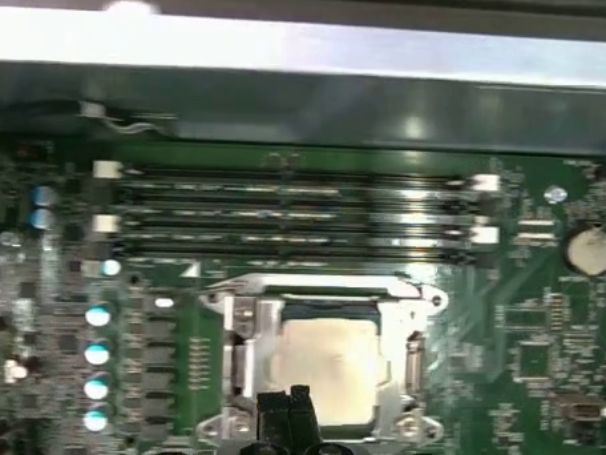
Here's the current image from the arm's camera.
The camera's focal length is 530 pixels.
Operator: Range to point 301,178?
(a) 21.8 cm (b) 10.2 cm (c) 98.8 cm (d) 46.4 cm
Robot: (a) 21.8 cm
Operator: Range to the cpu cover near 245,342?
(a) 21.4 cm (b) 12.5 cm (c) 7.3 cm
Robot: (a) 21.4 cm
Operator: Range to point 372,48?
(a) 7.0 cm (b) 3.8 cm
Robot: (a) 7.0 cm
Operator: Range to point 210,111?
(a) 11.9 cm (b) 6.1 cm (c) 8.5 cm (d) 16.7 cm
Robot: (d) 16.7 cm
Operator: Range to point 479,234?
(a) 10.1 cm (b) 2.3 cm (c) 21.4 cm (d) 4.8 cm
Robot: (c) 21.4 cm
Operator: Range to point 188,5?
(a) 6.6 cm (b) 13.8 cm
Robot: (a) 6.6 cm
